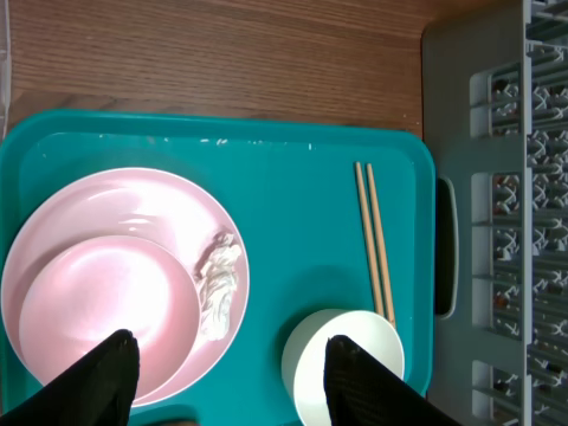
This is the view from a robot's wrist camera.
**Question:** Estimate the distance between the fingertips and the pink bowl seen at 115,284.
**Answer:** About 8.9 inches.

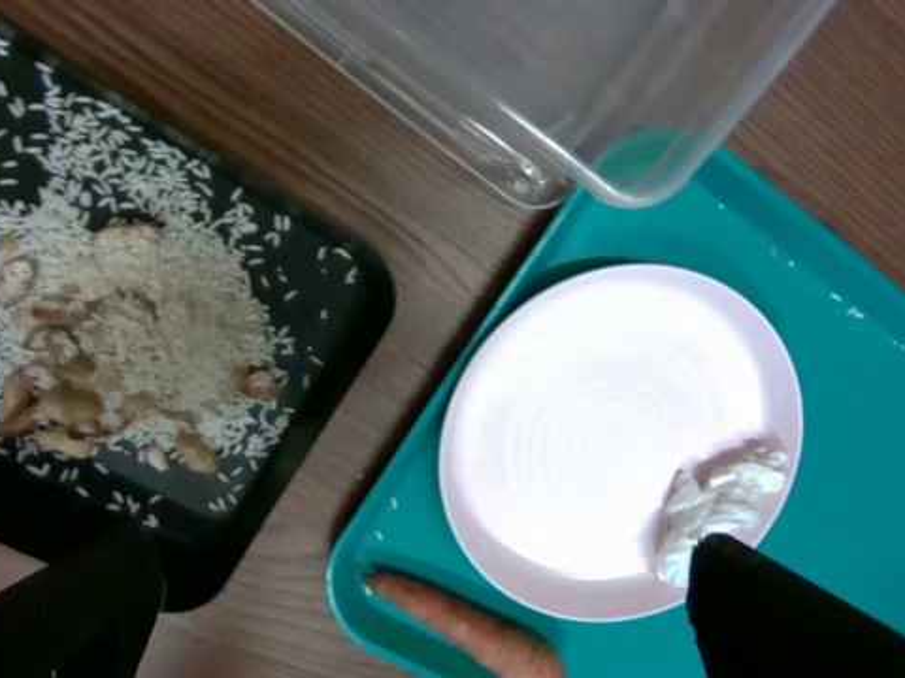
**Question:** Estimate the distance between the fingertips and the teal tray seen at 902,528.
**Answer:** About 15.3 inches.

